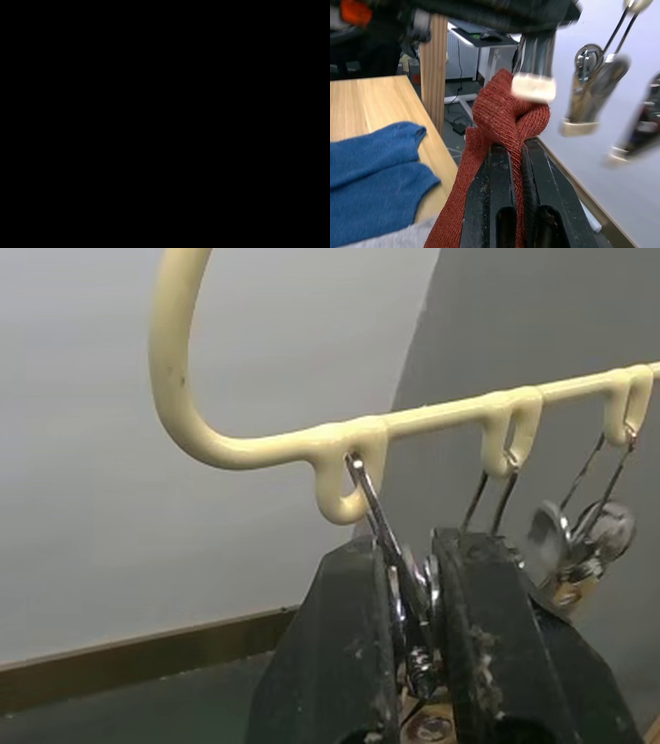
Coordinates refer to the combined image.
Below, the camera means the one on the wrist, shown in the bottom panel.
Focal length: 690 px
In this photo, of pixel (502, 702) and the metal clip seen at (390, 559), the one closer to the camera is pixel (502, 702).
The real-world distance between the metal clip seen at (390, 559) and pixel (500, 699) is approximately 0.034 metres.
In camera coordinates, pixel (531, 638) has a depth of 0.072 metres.
